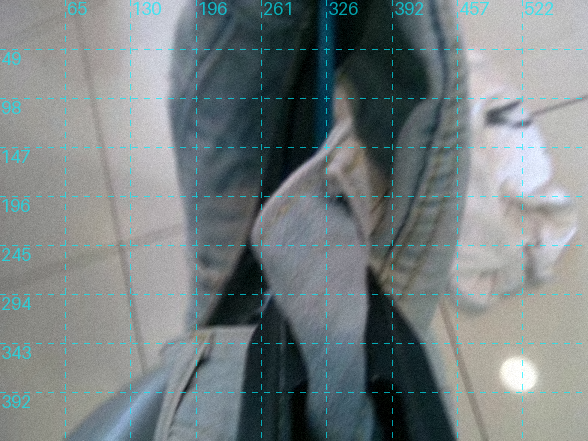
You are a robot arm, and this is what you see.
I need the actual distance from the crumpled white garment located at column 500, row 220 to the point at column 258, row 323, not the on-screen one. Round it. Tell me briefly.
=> About 59 cm.
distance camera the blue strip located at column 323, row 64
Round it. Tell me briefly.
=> About 11 cm.
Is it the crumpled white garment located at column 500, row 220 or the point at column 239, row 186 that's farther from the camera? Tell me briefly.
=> Probably the crumpled white garment located at column 500, row 220.
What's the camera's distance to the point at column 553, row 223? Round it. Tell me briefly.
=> Maybe 56 cm.
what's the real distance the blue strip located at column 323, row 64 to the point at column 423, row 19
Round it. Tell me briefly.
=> About 3 cm apart.
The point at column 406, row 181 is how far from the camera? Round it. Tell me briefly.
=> Around 9 cm.
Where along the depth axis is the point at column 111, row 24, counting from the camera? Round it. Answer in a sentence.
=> I'd estimate 92 cm.
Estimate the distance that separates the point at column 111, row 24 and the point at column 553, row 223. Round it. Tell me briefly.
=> roughly 104 cm
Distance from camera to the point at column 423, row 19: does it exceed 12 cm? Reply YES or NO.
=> NO
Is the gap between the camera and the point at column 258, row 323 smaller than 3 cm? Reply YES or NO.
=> NO
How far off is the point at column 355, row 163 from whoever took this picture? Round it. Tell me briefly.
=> Close to 7 cm.
